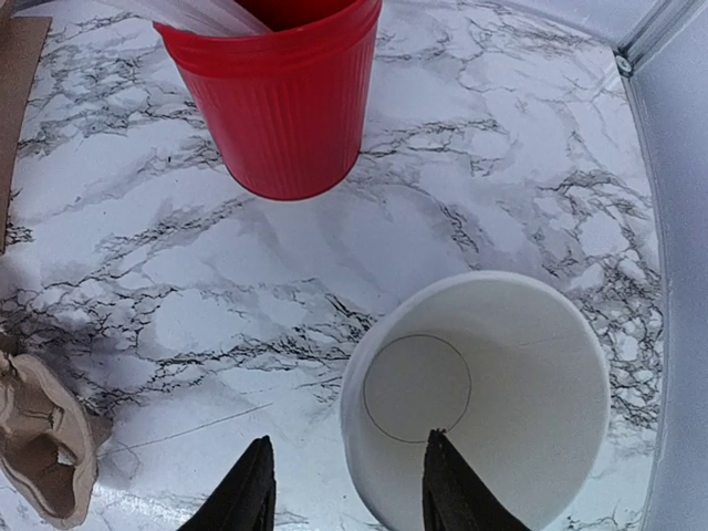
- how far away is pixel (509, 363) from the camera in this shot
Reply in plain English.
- The camera is separated from pixel (509, 363) by 157 mm.
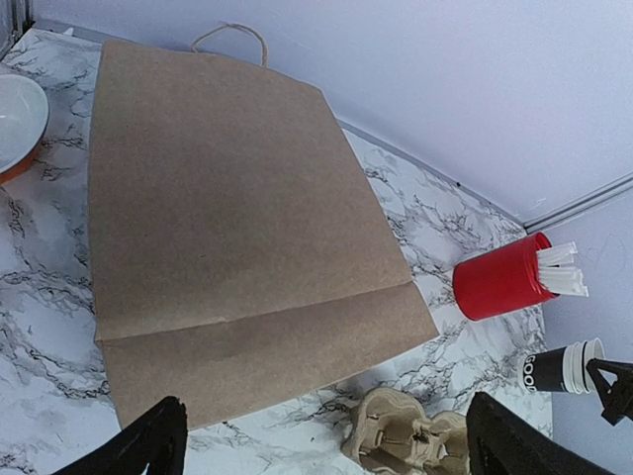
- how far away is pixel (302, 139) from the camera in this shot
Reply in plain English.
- The camera is separated from pixel (302, 139) by 298 mm.
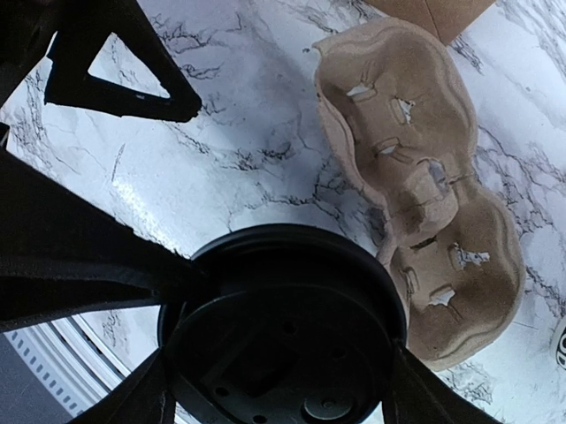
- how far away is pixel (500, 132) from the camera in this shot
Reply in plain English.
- The camera is separated from pixel (500, 132) by 194 mm.
